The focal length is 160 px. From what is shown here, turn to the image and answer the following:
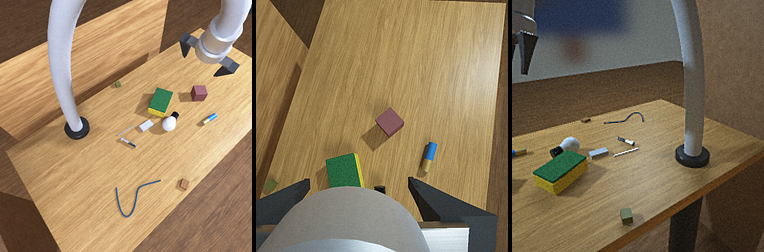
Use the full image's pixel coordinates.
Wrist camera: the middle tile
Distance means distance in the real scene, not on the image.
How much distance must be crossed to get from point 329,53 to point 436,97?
0.32m

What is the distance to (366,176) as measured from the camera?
0.38 meters

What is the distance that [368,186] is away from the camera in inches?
14.90

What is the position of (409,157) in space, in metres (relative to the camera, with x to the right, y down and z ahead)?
(0.061, 0.073, 0.384)

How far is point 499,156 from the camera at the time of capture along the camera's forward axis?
1.07 metres

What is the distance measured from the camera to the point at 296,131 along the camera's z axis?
1.390ft

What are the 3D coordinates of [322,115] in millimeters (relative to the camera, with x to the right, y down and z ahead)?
(-157, -27, 426)

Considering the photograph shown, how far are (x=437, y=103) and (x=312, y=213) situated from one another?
1.288ft

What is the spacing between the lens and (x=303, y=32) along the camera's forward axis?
56.00 inches

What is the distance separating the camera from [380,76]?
43.5 cm

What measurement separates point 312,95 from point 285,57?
1.360ft

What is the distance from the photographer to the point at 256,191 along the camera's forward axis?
683mm

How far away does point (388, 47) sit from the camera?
0.45 meters

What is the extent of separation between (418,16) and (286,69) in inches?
23.59

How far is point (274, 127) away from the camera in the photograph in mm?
716

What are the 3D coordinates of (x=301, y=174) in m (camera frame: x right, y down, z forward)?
(-0.200, 0.121, 0.398)

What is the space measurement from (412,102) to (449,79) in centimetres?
10.7
